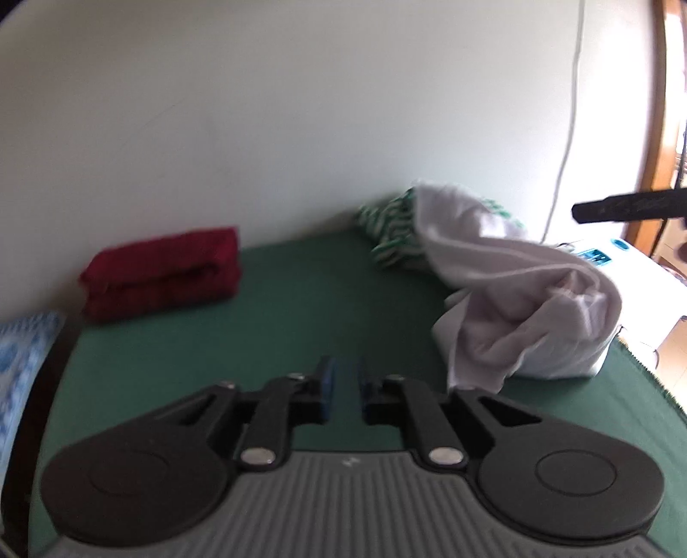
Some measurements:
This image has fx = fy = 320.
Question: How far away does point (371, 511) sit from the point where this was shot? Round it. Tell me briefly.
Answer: The distance between the lens and point (371, 511) is 5 centimetres.

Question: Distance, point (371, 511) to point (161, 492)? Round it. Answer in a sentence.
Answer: The direct distance between point (371, 511) and point (161, 492) works out to 4 centimetres.

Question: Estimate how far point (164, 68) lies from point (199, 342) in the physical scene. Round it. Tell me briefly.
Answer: distance from point (199, 342) to point (164, 68) is roughly 43 centimetres

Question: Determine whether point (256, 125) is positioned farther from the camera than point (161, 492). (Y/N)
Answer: Y

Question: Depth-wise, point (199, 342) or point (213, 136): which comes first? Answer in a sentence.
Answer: In this photo, of point (199, 342) and point (213, 136), the one closer to the camera is point (199, 342).

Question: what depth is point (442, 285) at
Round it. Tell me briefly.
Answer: Point (442, 285) sits 45 centimetres from the camera.

